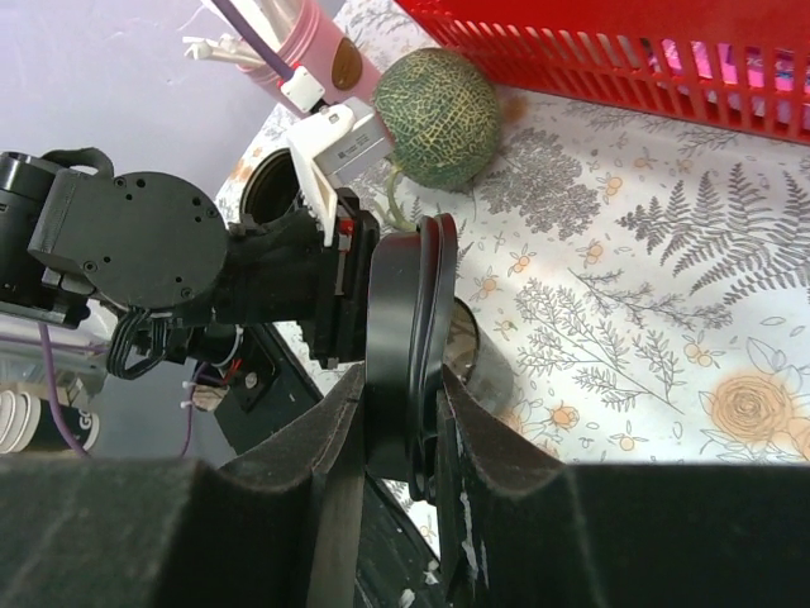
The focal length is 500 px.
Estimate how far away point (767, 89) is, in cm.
28.9
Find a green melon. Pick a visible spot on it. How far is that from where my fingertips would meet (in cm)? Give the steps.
Where the fingertips would meet: pixel (400, 373), depth ≈ 14.9 cm
Green melon: pixel (437, 107), depth ≈ 39.7 cm
Ahead = object depth − fingertip depth = 39.7 − 14.9 = 24.8 cm
Right of the fingertips ≈ 2.7 cm
Down from the fingertips ≈ -18.1 cm
Total distance = √(ahead² + right² + down²) = √(24.8² + 2.7² + (-18.1)²) = 30.8 cm
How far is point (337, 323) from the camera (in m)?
0.304
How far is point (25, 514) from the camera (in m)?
0.032
